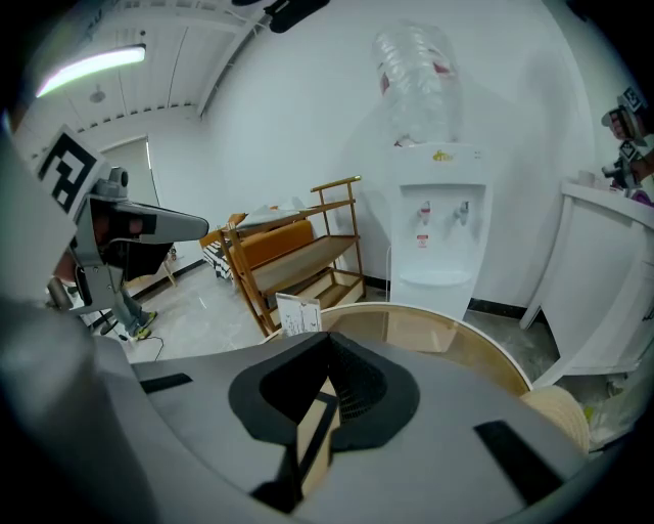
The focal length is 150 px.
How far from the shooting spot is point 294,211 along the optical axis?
2.068 ft

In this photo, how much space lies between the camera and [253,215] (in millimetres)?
493

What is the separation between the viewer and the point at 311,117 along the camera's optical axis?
33.75 inches

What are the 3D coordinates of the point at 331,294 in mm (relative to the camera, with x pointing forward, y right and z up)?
(1124, 38, -281)

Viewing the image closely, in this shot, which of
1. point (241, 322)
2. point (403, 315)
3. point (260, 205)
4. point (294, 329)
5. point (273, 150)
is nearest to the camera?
point (294, 329)

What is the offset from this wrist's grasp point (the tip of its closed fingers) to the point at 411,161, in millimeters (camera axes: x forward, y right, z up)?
(229, 227, 299)

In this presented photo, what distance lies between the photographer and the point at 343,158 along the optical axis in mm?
871

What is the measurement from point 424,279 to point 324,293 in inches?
31.42

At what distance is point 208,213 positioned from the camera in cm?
231.2

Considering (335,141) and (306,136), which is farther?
(306,136)

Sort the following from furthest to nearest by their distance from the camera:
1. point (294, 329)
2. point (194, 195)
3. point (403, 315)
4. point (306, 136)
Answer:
point (194, 195)
point (306, 136)
point (403, 315)
point (294, 329)

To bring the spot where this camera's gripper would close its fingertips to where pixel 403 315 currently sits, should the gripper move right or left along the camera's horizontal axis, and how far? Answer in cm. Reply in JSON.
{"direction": "right", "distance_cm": 20.7}

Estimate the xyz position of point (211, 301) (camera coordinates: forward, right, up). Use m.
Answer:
(1.373, -1.212, -0.475)

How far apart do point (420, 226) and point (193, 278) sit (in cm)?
286.3

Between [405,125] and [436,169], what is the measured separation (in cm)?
18.2

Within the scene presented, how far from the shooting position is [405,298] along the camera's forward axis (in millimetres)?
506

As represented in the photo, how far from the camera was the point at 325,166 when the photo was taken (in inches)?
38.41

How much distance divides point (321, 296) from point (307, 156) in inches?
41.13

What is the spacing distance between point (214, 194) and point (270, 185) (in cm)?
174.5

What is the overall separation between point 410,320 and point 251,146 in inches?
77.14

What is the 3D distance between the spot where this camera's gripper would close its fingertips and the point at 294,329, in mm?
199

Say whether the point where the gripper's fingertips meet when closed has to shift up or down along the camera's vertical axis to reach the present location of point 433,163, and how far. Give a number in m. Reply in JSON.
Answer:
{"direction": "up", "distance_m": 0.289}

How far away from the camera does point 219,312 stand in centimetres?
120.0

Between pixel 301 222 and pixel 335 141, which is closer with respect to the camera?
pixel 335 141

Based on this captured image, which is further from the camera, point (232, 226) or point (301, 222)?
point (301, 222)

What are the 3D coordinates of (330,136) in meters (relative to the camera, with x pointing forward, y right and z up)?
(0.852, 0.027, 0.770)

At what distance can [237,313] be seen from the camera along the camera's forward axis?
3.793ft
